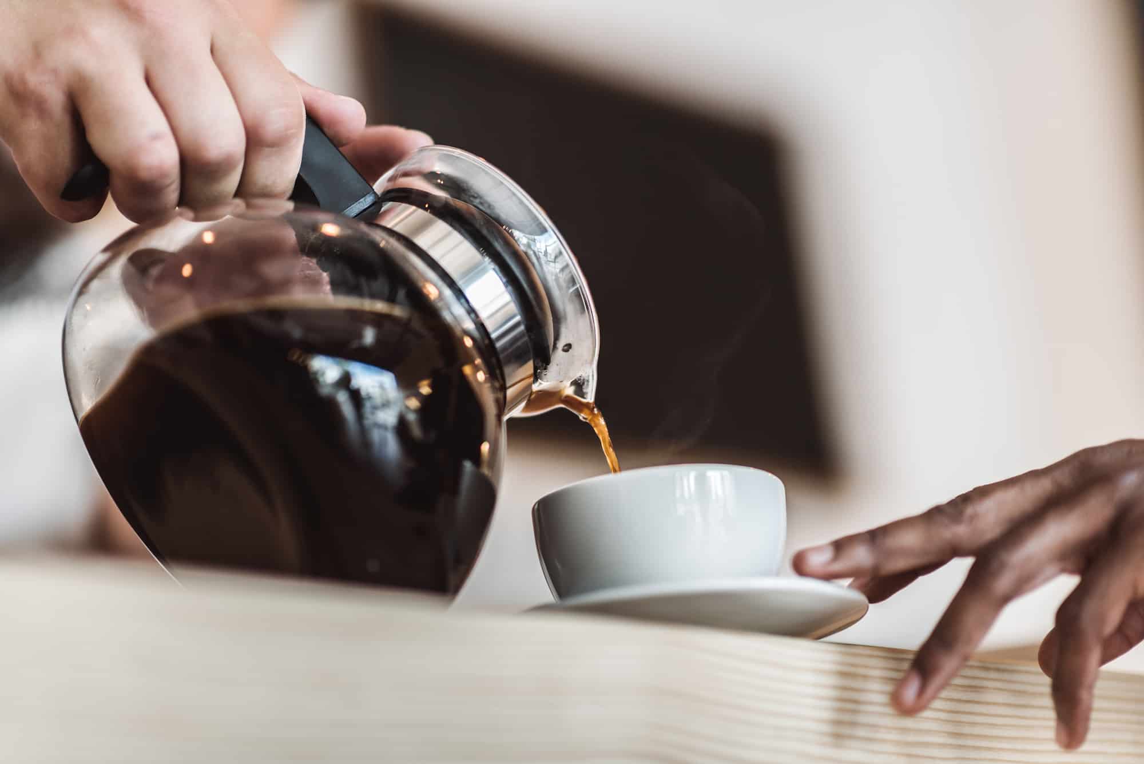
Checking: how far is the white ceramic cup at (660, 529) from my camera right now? 25.1 inches or so.
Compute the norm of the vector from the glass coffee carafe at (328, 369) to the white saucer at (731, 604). Looks like 6.5 inches.
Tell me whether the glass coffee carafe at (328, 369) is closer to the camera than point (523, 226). Yes.
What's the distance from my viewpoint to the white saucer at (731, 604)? Around 22.0 inches.
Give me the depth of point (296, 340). The camera is 22.1 inches from point (296, 340).
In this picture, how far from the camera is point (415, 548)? It's 21.9 inches away.
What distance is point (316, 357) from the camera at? It's about 21.9 inches away.
